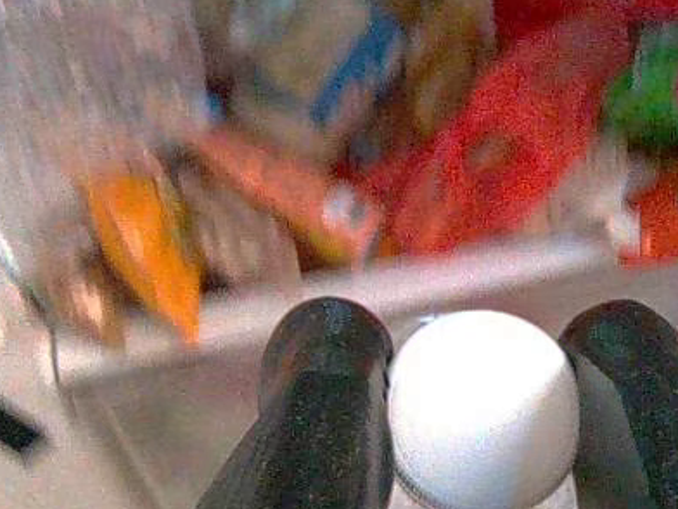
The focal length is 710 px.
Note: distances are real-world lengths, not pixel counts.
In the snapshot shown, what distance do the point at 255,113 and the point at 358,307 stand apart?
1.151 feet

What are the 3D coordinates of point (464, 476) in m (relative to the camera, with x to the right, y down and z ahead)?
(0.015, 0.027, 0.083)

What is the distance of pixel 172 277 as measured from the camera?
37.6 centimetres

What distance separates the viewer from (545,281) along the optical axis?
437 mm

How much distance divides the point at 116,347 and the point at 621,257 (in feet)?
0.98

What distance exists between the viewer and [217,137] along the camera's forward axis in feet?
1.29

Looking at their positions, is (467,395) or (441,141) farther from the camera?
(441,141)

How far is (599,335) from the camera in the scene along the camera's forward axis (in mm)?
84

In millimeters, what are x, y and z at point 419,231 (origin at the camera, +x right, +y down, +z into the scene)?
(50, -14, 433)

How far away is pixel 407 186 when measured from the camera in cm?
43.8

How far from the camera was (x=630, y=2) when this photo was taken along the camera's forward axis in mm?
405

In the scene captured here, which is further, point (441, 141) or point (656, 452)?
point (441, 141)

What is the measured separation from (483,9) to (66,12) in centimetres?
26.4

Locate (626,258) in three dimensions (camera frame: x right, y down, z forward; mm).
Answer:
(178, 2, 416)

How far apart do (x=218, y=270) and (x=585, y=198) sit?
22.1 centimetres

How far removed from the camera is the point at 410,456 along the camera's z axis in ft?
0.28

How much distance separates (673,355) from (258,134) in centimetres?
36.5

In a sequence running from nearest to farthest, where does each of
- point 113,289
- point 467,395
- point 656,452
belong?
point 656,452 < point 467,395 < point 113,289

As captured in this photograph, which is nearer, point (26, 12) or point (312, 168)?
point (26, 12)

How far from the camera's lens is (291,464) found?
0.210 feet

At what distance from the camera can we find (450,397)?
86 mm

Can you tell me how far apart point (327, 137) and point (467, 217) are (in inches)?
3.88

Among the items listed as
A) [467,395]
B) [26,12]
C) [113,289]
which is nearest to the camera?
[467,395]
